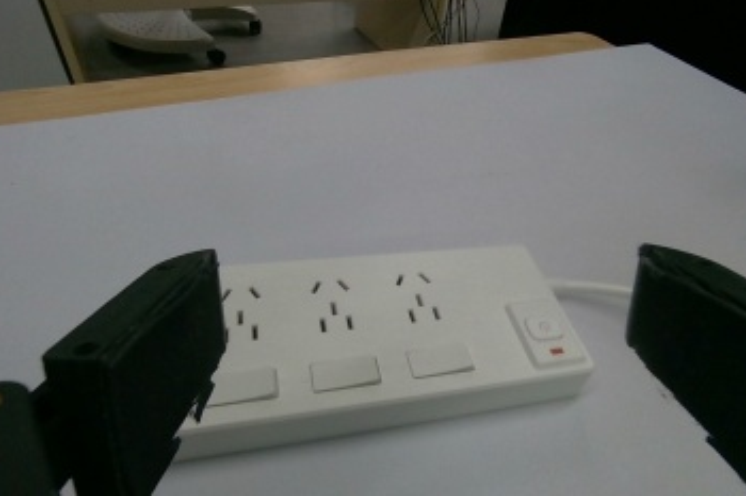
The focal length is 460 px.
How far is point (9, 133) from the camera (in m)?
0.328
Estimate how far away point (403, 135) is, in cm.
39.2
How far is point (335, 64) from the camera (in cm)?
51.1
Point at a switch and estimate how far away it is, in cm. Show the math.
Pixel: (337, 373)
Endpoints: (311, 378), (378, 368)
Size in pixels = sqrt((378 - 311)^2 + (378 - 368)^2) = 68 px
Real size ≈ 2.9 cm
Distance from the camera = focal length * real size / size in pixels = 460 * 2.9 / 68 = 19.6 cm
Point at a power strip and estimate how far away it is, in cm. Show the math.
Pixel: (388, 341)
Endpoints: (361, 259), (387, 427)
Size in pixels = sqrt((387 - 361)^2 + (427 - 259)^2) = 170 px
Real size ≈ 8.5 cm
Distance from the camera = focal length * real size / size in pixels = 460 * 8.5 / 170 = 23.0 cm
